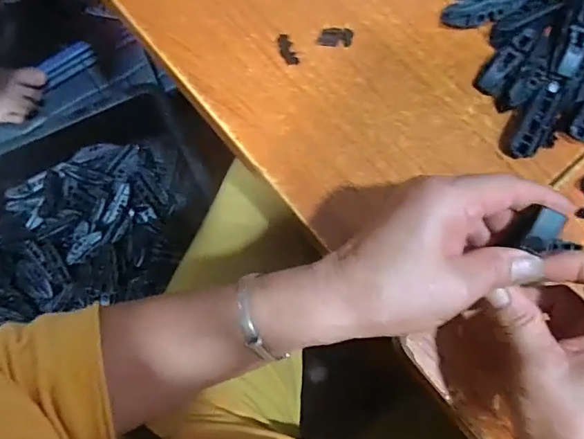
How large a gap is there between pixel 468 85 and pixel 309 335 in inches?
10.72

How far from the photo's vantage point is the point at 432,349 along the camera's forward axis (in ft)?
1.144

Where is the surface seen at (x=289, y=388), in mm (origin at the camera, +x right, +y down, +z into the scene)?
(-3, 164, 475)

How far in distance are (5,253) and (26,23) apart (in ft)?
1.560

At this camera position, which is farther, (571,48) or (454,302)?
(571,48)

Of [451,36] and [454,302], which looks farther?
[451,36]

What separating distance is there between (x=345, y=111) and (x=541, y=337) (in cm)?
22.1

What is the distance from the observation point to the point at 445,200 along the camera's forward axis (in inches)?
9.67

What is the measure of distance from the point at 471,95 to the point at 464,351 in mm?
209

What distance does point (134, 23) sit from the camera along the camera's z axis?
16.38 inches

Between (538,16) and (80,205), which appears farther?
(80,205)

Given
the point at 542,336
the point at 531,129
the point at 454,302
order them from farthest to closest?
the point at 531,129, the point at 542,336, the point at 454,302

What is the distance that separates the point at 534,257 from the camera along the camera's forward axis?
266mm

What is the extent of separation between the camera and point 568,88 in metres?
0.398

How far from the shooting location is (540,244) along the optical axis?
26.7 cm

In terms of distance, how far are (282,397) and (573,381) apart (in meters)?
0.274

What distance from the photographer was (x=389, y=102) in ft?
1.324

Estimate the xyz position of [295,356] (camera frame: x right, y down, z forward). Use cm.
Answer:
(0.4, 13.7, 49.0)

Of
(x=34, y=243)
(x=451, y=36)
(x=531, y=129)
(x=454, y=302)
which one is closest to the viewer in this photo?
(x=454, y=302)

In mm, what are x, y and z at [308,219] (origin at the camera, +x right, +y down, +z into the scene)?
(13, 0, 369)

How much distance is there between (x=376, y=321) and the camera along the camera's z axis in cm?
24.9

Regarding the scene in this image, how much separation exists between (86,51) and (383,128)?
578mm

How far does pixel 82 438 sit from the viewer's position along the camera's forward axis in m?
0.260
